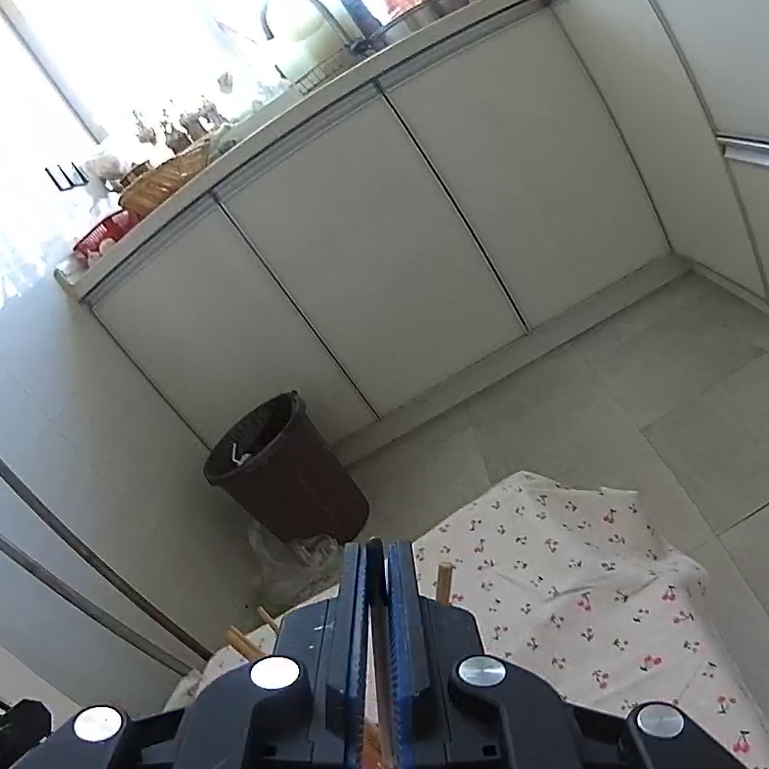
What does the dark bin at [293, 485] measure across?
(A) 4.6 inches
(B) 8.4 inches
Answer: (B)
